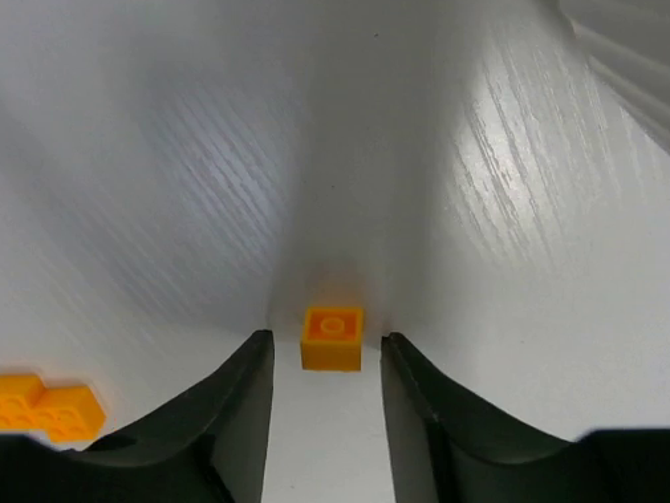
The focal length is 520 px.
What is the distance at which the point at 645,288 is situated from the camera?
135mm

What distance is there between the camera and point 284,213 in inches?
5.22

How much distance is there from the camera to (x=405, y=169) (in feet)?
0.407

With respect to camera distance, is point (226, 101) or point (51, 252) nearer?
point (226, 101)

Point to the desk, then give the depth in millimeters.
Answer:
(167,140), 125 millimeters

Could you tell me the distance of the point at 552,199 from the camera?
12.5 centimetres

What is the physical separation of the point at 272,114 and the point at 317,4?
0.025 meters

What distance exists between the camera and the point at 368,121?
0.391 feet

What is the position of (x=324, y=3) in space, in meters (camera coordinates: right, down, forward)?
(-0.002, -0.051, 0.108)

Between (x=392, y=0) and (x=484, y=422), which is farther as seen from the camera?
(x=392, y=0)

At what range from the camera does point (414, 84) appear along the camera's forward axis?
0.114 m

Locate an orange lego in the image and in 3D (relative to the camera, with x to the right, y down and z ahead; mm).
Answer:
(333, 337), at (0, 23, 137)

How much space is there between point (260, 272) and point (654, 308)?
0.106 m

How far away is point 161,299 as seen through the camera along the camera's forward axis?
0.149 meters

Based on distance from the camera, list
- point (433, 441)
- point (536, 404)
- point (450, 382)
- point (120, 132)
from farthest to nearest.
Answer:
point (536, 404), point (120, 132), point (450, 382), point (433, 441)

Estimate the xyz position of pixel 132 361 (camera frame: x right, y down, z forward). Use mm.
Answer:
(-64, 35, 163)

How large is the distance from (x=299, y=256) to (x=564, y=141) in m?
0.070

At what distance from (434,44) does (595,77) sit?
3.5 cm

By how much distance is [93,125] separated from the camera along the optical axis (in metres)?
0.125
